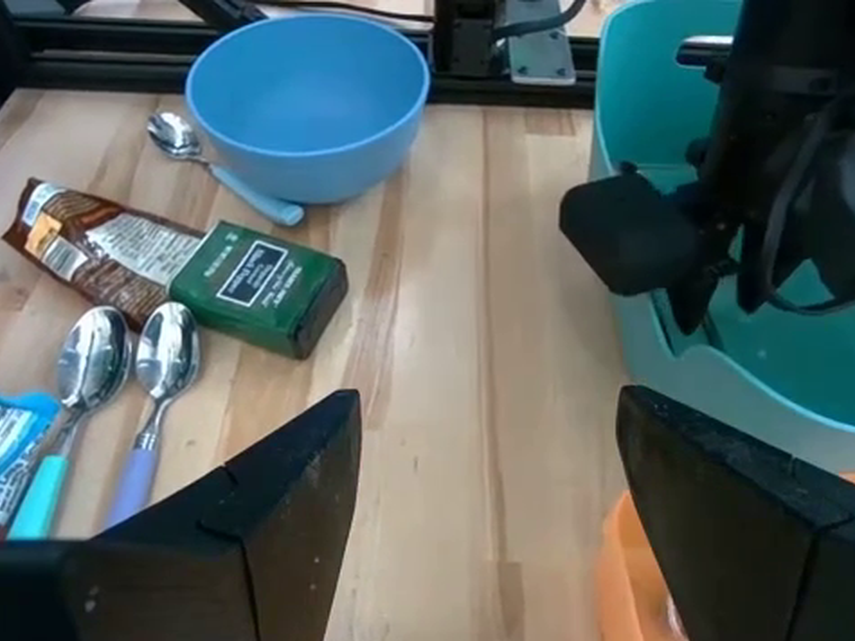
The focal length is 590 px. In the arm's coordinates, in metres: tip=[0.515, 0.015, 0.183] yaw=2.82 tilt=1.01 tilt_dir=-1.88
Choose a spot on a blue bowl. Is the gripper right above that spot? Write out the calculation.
Blue bowl: pixel (310, 99)
Where the gripper would land: (476, 621)
Offset right in the image ≈ -0.113 m
Offset up in the image ≈ 0.331 m
Image right, in the arm's axes = (cos(yaw), sin(yaw)) = (cos(2.82), sin(2.82)) = (-0.949, 0.316)
Image up, in the arm's axes = (-sin(yaw), cos(yaw)) = (-0.316, -0.949)
Move = offset right × image right + offset up × image up = -0.113 × (-0.949, 0.316) + 0.331 × (-0.316, -0.949) = (0.003, -0.350) m
Target = tip + move = (0.515, 0.015) + (0.003, -0.350) = (0.518, -0.335) m
Length of the move = √(0.003² + (-0.350)²) = 0.350 m
Lined up (within 0.02 m)? 0.350 ≥ 0.02, so no
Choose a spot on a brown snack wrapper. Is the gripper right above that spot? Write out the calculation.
Brown snack wrapper: pixel (89, 234)
Where the gripper would land: (476, 621)
Offset right in the image ≈ -0.228 m
Offset up in the image ≈ 0.198 m
Image right, in the arm's axes = (cos(yaw), sin(yaw)) = (cos(2.82), sin(2.82)) = (-0.949, 0.316)
Image up, in the arm's axes = (-sin(yaw), cos(yaw)) = (-0.316, -0.949)
Move = offset right × image right + offset up × image up = -0.228 × (-0.949, 0.316) + 0.198 × (-0.316, -0.949) = (0.154, -0.260) m
Target = tip + move = (0.515, 0.015) + (0.154, -0.260) = (0.669, -0.245) m
Length of the move = √(0.154² + (-0.260)²) = 0.302 m
Lined up (within 0.02 m)? 0.302 ≥ 0.02, so no
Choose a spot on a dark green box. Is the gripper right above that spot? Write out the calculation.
Dark green box: pixel (258, 285)
Where the gripper would land: (476, 621)
Offset right in the image ≈ -0.119 m
Offset up in the image ≈ 0.160 m
Image right, in the arm's axes = (cos(yaw), sin(yaw)) = (cos(2.82), sin(2.82)) = (-0.949, 0.316)
Image up, in the arm's axes = (-sin(yaw), cos(yaw)) = (-0.316, -0.949)
Move = offset right × image right + offset up × image up = -0.119 × (-0.949, 0.316) + 0.160 × (-0.316, -0.949) = (0.062, -0.189) m
Target = tip + move = (0.515, 0.015) + (0.062, -0.189) = (0.577, -0.174) m
Length of the move = √(0.062² + (-0.189)²) = 0.199 m
Lined up (within 0.02 m)? 0.199 ≥ 0.02, so no
